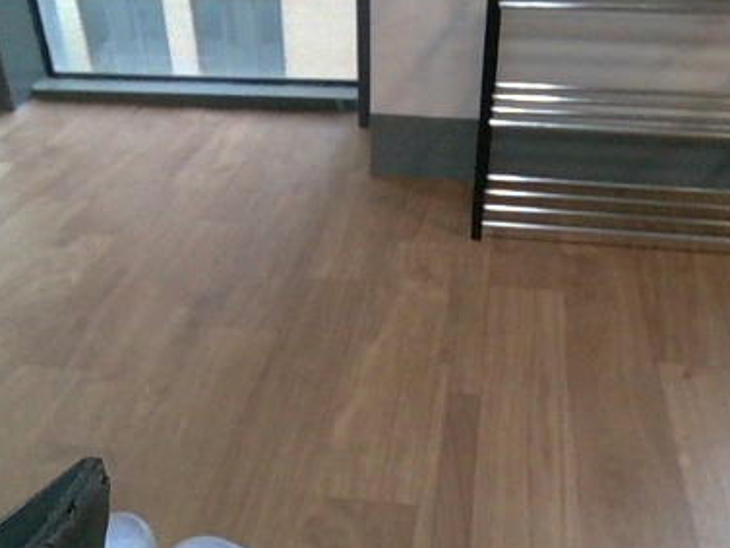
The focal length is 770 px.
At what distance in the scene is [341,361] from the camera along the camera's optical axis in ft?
3.104

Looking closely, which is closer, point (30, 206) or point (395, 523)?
point (395, 523)

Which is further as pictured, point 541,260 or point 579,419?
point 541,260

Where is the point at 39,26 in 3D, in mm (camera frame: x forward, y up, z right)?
(1883, 597, -784)

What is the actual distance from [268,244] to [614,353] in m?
0.552

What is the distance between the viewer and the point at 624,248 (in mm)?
1188

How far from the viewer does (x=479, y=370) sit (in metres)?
0.926

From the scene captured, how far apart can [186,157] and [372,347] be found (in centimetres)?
75.4

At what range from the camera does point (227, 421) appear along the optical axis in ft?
2.806

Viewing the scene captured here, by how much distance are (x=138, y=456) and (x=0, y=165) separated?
3.151 ft

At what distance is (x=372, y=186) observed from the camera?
55.33 inches

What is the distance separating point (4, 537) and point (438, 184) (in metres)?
1.356

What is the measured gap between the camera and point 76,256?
1209mm

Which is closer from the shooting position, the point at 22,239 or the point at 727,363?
the point at 727,363

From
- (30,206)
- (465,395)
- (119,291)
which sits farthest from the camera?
(30,206)

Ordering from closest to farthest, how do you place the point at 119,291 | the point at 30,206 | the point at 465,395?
the point at 465,395, the point at 119,291, the point at 30,206

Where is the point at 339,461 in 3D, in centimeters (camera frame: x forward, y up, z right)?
(79.6, -19.6, -2.6)

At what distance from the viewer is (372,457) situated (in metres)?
0.801

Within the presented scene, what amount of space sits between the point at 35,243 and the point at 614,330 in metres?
0.904

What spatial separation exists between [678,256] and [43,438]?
917mm

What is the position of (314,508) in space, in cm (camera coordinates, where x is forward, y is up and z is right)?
(74.1, -22.9, -4.9)

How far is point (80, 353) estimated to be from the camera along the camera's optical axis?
98.7 centimetres

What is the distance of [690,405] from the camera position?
2.836ft
